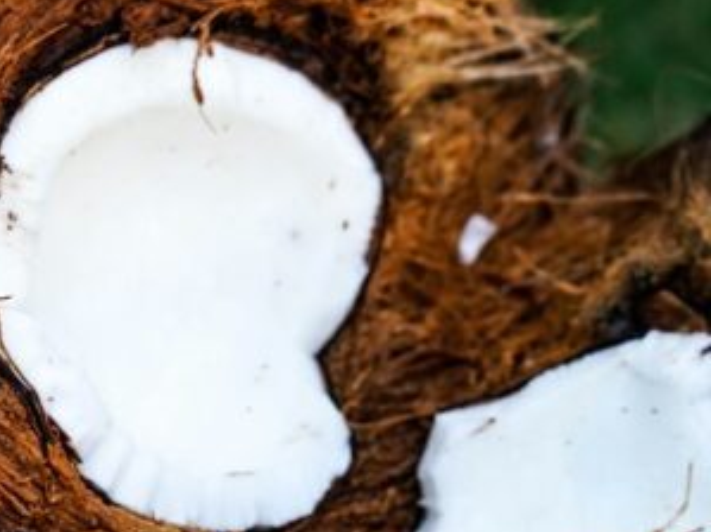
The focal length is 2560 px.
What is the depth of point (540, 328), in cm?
55.8
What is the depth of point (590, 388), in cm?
52.7
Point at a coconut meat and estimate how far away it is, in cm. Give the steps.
Position in the image: (184, 276)
Edges: (155, 43), (217, 528)
Size in pixels = sqrt((217 - 155)^2 + (528 - 43)^2) = 489 px
Physical size ≈ 10.0 cm
Depth = focal length * physical size / size in pixels = 2560 * 10.0 / 489 = 52.4 cm
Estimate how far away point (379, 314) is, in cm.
55.4
